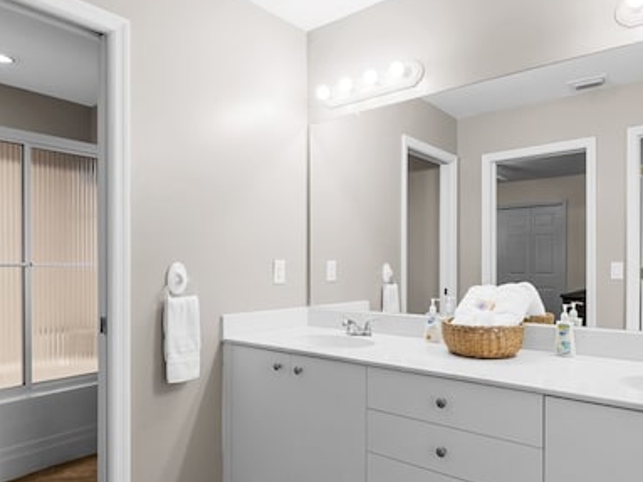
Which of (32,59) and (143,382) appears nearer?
(143,382)

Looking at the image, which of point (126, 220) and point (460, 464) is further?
point (126, 220)

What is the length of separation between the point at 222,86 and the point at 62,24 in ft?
2.11

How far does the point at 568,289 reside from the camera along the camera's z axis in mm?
1763

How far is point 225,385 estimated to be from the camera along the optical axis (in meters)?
2.27

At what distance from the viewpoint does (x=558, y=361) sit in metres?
1.59

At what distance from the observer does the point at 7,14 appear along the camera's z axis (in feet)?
8.30

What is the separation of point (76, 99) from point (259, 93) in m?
1.96

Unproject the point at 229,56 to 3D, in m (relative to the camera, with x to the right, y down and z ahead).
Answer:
(-0.41, -0.84, 2.39)

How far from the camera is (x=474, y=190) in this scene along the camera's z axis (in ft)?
6.74

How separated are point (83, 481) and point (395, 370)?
2.08 metres

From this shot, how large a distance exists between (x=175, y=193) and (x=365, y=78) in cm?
104

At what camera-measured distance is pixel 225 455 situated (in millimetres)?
2259

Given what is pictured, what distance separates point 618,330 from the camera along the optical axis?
163 centimetres

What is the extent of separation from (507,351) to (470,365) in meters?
0.19

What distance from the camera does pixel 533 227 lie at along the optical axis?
1867 mm

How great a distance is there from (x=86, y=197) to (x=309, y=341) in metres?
2.04

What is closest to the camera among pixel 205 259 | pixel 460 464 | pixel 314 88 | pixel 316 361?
pixel 460 464

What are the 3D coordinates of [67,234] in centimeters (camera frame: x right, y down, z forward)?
(-159, -3, 327)

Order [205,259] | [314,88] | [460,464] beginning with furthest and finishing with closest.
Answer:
1. [314,88]
2. [205,259]
3. [460,464]

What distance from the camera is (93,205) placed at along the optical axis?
11.3 feet

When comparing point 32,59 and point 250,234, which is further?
point 32,59

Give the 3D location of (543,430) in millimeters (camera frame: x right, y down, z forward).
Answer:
(591, 506, 1234)
